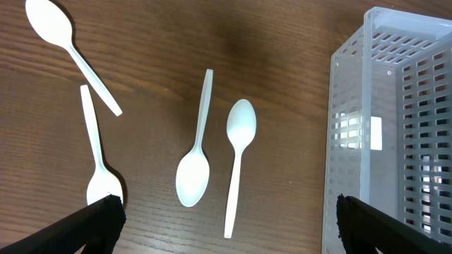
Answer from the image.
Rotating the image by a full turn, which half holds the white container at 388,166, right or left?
right

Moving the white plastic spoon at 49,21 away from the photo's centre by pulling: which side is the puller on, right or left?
left

